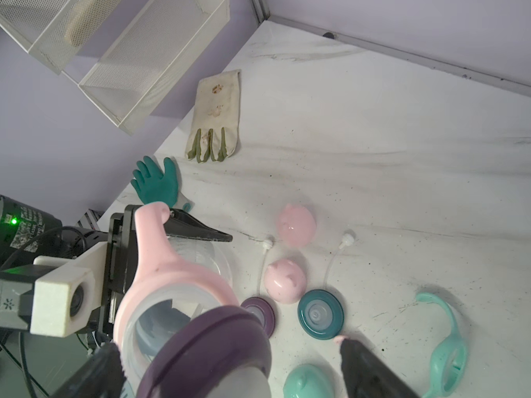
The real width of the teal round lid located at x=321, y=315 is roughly 0.07 m.
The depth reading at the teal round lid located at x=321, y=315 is 0.39 m.
